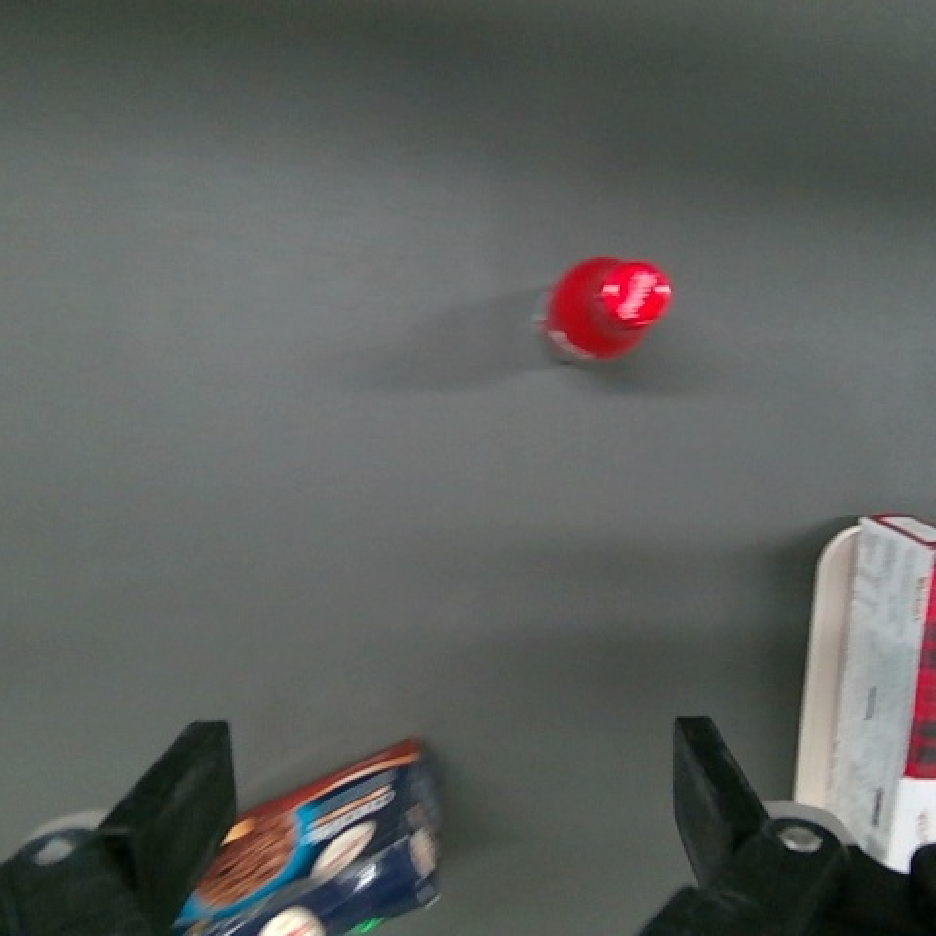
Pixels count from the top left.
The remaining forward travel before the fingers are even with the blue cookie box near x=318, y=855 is two hundred forty-five millimetres.
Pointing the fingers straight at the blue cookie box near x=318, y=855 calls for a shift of ninety-four millimetres to the left and two hundred eleven millimetres down.
